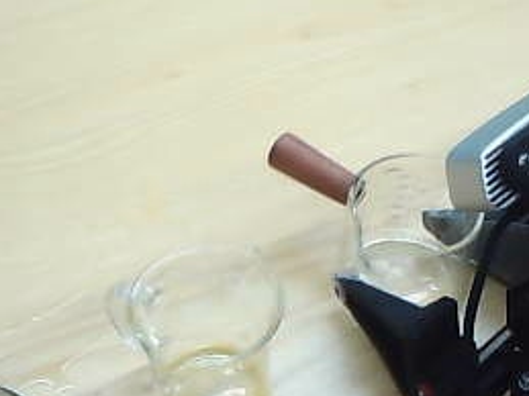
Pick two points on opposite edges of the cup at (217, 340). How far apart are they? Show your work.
True span ≈ 6.7 cm
Opposite edges: (151, 373), (283, 308)
Span in pixels = sqrt((283 - 151)^2 + (373 - 308)^2) = 147 px
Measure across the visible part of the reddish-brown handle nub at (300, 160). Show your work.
True span ≈ 4.2 cm
Opposite edges: (272, 145), (349, 187)
Span in pixels = sqrt((349 - 272)^2 + (187 - 145)^2) = 88 px
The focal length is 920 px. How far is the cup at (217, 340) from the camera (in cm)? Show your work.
Depth = focal length * true span / span in pixels = 920 * 6.7 / 147 = 41.9 cm
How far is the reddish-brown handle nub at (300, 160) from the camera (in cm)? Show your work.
Depth = focal length * true span / span in pixels = 920 * 4.2 / 88 = 43.9 cm
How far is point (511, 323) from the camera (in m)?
0.36
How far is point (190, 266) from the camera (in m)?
0.45
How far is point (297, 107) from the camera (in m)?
0.54
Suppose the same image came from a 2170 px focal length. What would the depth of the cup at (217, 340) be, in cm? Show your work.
Depth = focal length * true span / span in pixels = 2170 * 6.7 / 147 = 98.9 cm
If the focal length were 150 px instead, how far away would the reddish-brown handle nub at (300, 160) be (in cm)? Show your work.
Depth = focal length * true span / span in pixels = 150 * 4.2 / 88 = 7.2 cm
